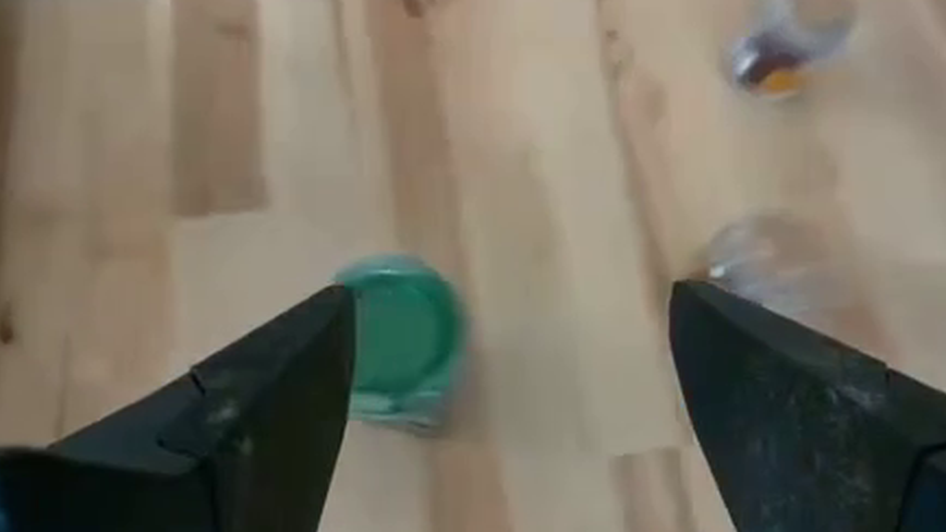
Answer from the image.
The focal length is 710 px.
Operator: Check whether the green-lidded jar located at 413,325 lies right of the TCP. True or false?
Robot: false
Operator: How far is the green-lidded jar located at 413,325 from where the picture was taken? (Unit: centimeters) Round it. Say it as you would aloud.
Robot: twenty centimetres
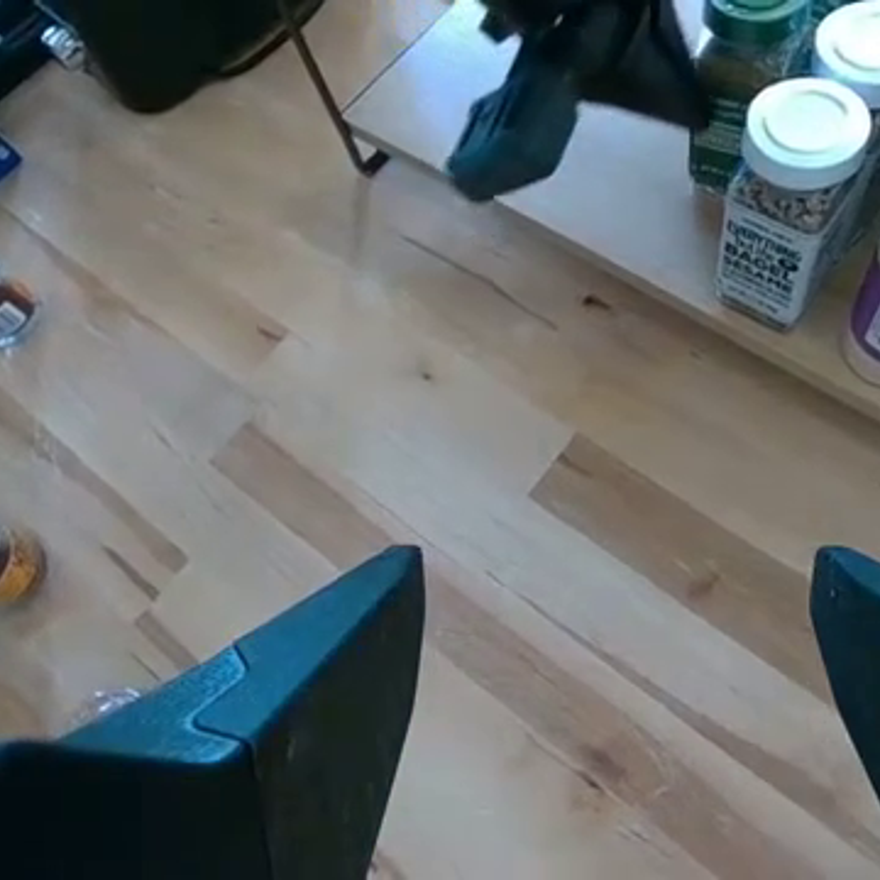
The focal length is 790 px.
Operator: Check whether the green-lidded spice jar located at 746,47 lies right of the TCP. True or false?
Robot: true
Operator: How far is the green-lidded spice jar located at 746,47 from where the picture was taken? (Unit: centimeters) Round it. Say it as you would aloud.
Robot: thirty-two centimetres
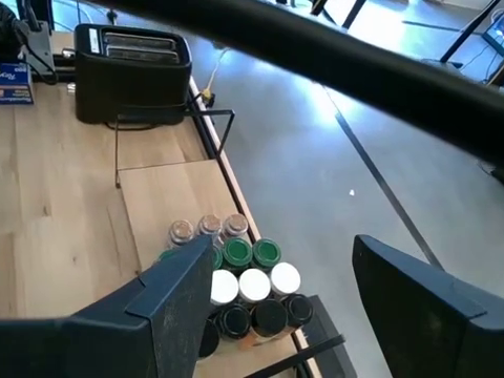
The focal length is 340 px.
Operator: How far is the green-lidded jar located at 266,250 from where the picture was taken? (Unit: centimeters) Round it. Say it as you would aloud.
Robot: fifty centimetres
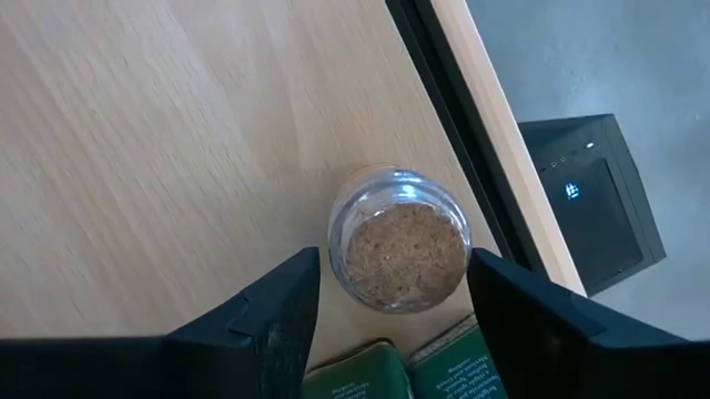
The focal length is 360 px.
Operator: How far is the small jar from where the picture was taken? (Unit: centimeters) Round it. Say it as you would aloud.
Robot: nine centimetres
